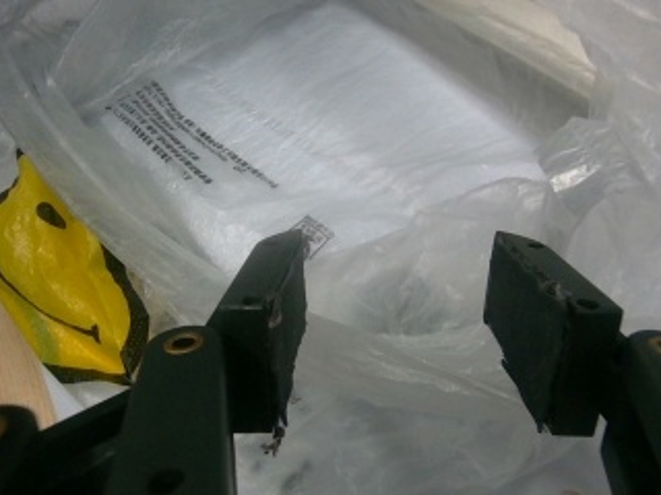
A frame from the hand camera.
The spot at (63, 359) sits 16.6 cm from the camera.
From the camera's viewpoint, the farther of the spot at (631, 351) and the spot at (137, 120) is the spot at (137, 120).
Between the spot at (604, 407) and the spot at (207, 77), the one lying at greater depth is the spot at (207, 77).
